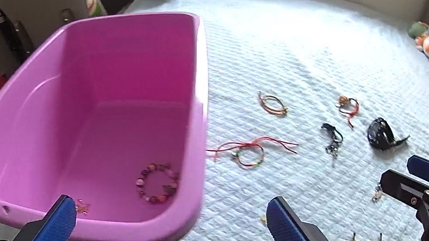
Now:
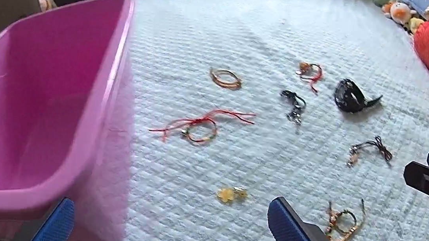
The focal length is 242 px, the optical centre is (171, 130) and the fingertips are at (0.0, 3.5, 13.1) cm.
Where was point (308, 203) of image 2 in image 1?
[336, 232]
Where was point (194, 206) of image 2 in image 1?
[240, 226]
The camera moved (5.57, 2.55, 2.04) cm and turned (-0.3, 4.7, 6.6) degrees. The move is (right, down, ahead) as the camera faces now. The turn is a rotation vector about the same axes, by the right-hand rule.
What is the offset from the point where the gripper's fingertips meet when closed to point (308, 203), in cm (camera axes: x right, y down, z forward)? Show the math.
Match in image 1: (336, 232)
Lens distortion: too large to triangulate
Depth by eye ≈ 27.7 cm
Right of the camera ≈ 18.3 cm
Down from the camera ≈ 9.8 cm
Offset = (right, down, depth) - fingertips = (18.3, 9.8, 27.7) - (0.0, 3.5, 13.1) = (18.3, 6.3, 14.6) cm
Is that point where the fingertips would close? no
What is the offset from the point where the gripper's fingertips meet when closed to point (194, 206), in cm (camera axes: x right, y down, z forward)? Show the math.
Match in image 1: (240, 226)
Lens distortion: too large to triangulate
Depth by eye ≈ 29.5 cm
Right of the camera ≈ 2.8 cm
Down from the camera ≈ 9.7 cm
Offset = (right, down, depth) - fingertips = (2.8, 9.7, 29.5) - (0.0, 3.5, 13.1) = (2.8, 6.2, 16.4) cm
Is that point where the fingertips would close? no
